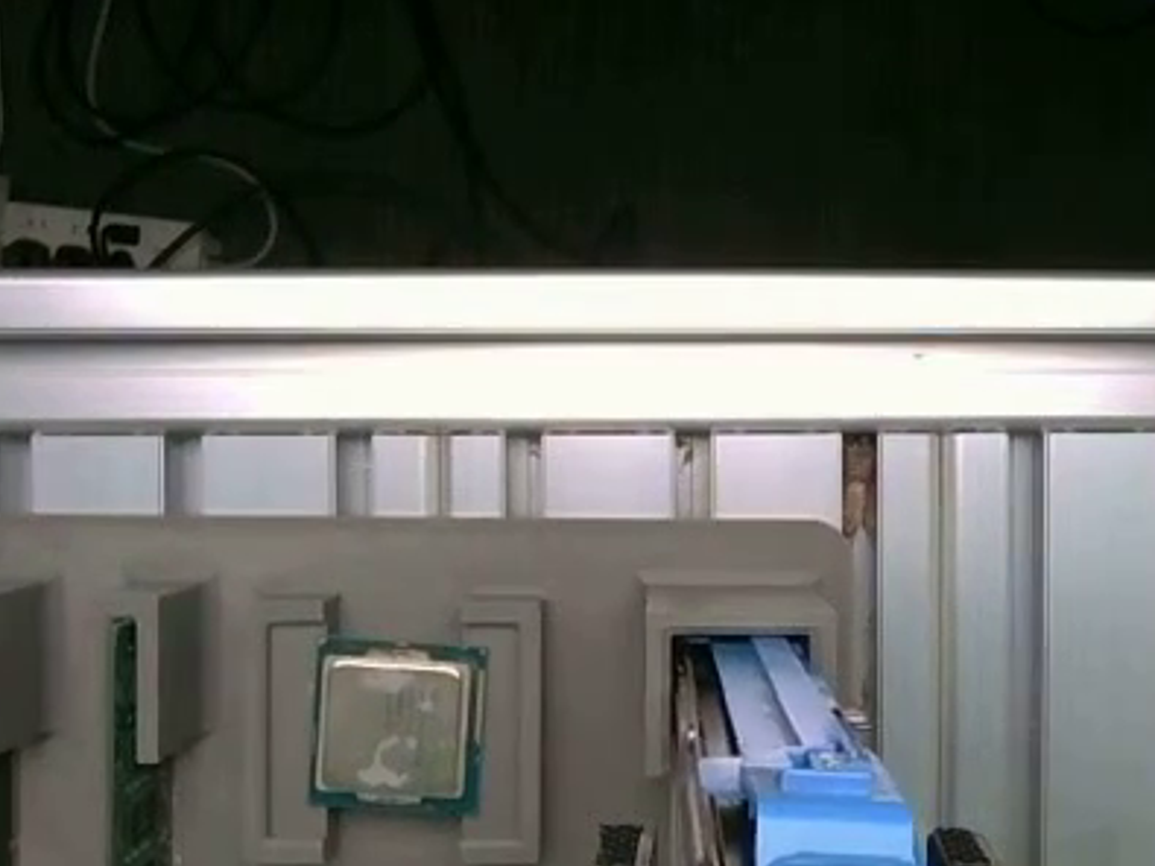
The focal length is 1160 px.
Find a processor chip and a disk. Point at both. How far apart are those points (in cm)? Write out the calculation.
Processor chip: pixel (399, 724), depth: about 25.1 cm
Disk: pixel (776, 703), depth: about 18.0 cm
Offset in the image plane: about 8.2 cm
Depth offset = 25.1 - 18.0 = 7.1 cm
Distance = sqrt(offset in the image plane^2 + depth offset^2) = sqrt(8.2^2 + 7.1^2) = 10.8 cm
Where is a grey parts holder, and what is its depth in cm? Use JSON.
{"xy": [583, 592], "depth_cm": 26.4}
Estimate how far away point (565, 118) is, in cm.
110.0
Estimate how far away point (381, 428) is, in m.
0.272
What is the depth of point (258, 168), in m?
1.095
